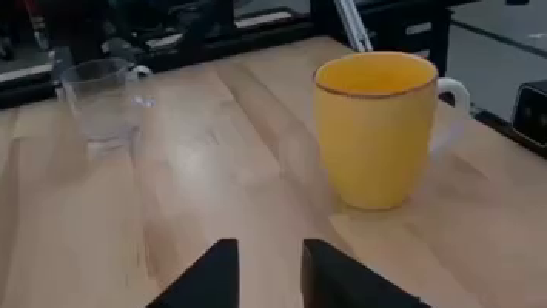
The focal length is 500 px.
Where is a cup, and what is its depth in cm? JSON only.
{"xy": [389, 154], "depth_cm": 35.6}
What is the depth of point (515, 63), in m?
2.768
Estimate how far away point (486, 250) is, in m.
0.342
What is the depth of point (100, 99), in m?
0.539
